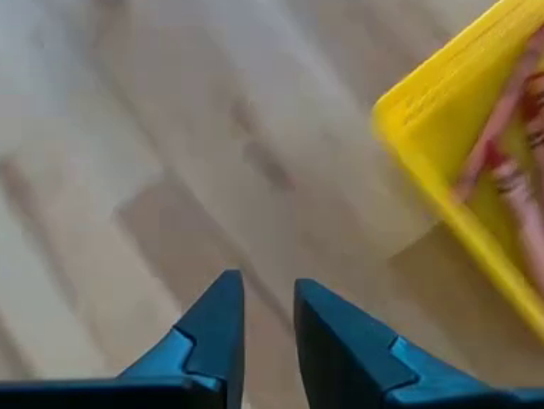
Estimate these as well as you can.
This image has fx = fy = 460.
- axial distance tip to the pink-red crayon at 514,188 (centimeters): 9.4
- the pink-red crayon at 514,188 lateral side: right
